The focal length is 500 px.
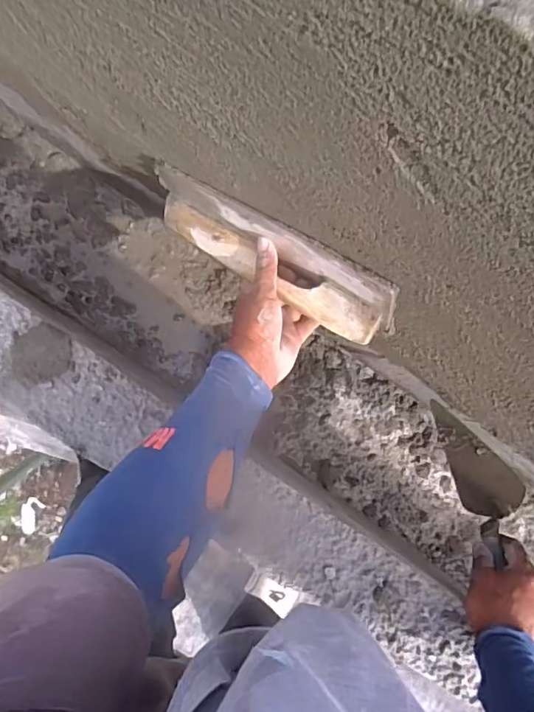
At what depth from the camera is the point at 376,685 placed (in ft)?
0.699

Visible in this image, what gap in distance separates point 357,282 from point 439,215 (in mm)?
178

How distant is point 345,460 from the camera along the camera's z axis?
869 millimetres

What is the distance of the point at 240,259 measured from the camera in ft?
1.823

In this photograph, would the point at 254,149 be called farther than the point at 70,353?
No

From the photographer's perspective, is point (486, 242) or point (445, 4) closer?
point (445, 4)

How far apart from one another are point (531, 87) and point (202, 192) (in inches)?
14.92

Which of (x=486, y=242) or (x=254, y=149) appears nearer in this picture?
(x=486, y=242)

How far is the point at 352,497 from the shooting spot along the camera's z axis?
2.844 feet

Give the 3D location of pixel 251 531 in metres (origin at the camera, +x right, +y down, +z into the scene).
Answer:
(-0.016, 0.189, 0.540)

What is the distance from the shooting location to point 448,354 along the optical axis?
0.532 metres

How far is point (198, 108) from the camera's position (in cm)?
36.7

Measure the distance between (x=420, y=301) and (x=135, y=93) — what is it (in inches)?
11.66

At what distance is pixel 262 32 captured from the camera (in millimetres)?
246

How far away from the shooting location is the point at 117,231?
83.3 centimetres

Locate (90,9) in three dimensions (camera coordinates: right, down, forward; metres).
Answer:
(-0.115, -0.225, 0.327)

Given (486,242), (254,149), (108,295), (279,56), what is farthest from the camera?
(108,295)

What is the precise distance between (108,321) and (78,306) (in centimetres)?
5.4

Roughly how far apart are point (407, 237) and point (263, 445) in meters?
0.559

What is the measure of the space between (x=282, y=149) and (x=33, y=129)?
0.645 m

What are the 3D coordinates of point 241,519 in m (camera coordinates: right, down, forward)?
(-0.027, 0.175, 0.538)

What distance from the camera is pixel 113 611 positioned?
0.267 meters

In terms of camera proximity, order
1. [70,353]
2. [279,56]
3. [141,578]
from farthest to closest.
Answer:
[70,353], [141,578], [279,56]
